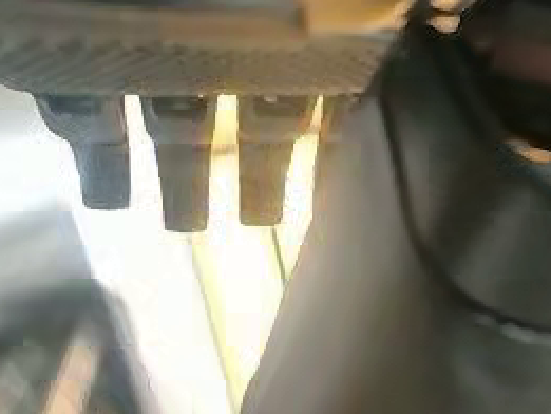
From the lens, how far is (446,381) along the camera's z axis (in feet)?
0.18

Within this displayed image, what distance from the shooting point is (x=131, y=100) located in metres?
0.18

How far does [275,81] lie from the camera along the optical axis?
8.2 cm

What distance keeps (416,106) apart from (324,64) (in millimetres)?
22

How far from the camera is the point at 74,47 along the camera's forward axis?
70 mm

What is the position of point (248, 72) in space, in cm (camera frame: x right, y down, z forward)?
(-0.3, -1.6, 7.9)

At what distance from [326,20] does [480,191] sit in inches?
0.89

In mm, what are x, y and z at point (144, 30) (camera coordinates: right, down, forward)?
(-13, -17, 64)

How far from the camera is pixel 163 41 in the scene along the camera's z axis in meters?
0.07

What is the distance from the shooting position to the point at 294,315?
6.7 centimetres

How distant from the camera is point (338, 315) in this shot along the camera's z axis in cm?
6.1

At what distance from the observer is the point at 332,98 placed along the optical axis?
9.8 centimetres

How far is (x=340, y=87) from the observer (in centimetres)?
8.3

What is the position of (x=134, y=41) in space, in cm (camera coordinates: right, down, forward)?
(-1.5, -1.7, 6.8)
